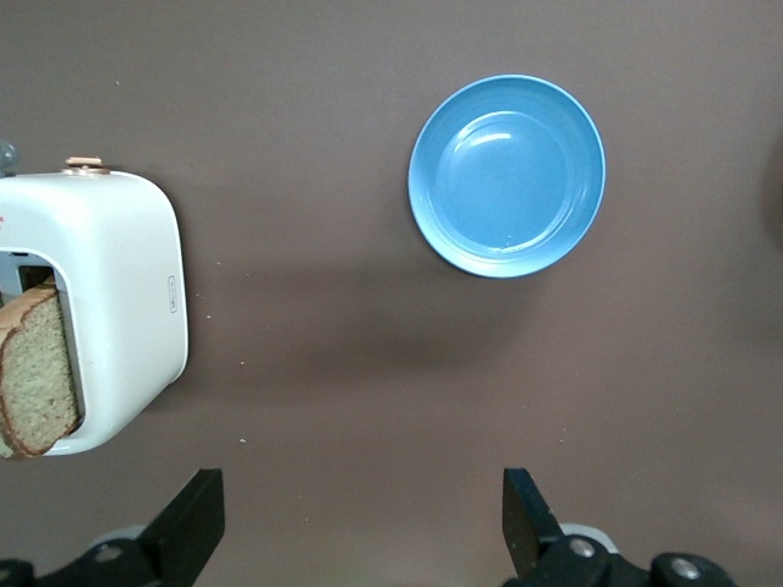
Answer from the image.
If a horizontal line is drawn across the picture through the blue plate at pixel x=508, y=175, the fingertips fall below it.
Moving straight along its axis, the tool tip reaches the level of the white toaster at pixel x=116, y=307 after 0.215m.
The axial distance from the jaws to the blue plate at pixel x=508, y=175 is 0.341m.
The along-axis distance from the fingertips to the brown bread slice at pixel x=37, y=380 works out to 0.163m.
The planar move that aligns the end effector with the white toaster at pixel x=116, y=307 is 0.213m left and 0.036m up.
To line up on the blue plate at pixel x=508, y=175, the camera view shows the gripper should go up.
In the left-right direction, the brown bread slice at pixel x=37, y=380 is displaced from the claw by 0.240m left.
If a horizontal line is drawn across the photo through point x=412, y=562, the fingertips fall above it.
